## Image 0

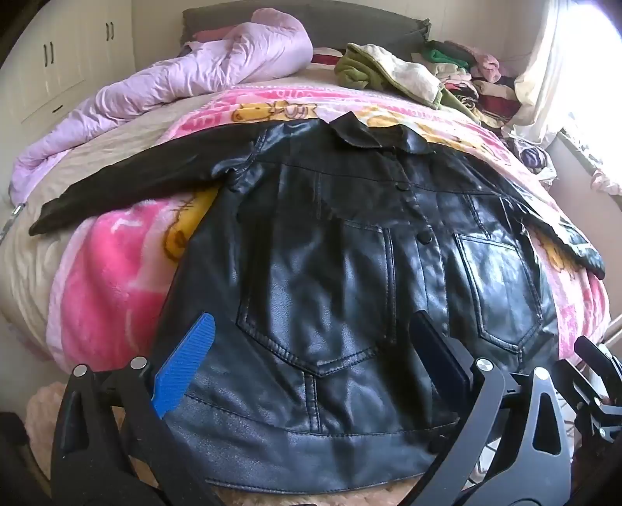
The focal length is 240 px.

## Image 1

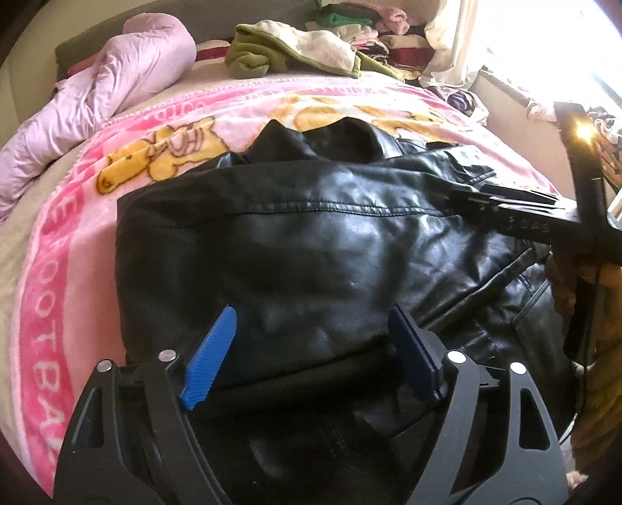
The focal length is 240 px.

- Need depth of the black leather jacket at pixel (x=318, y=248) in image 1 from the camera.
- 5.8 inches
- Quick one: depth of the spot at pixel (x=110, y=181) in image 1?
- 9.1 inches
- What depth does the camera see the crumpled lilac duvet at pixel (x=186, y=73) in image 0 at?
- 22.8 inches
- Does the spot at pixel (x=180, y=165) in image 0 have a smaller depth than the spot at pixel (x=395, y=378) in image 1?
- no
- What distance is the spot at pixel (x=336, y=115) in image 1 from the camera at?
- 14.8 inches
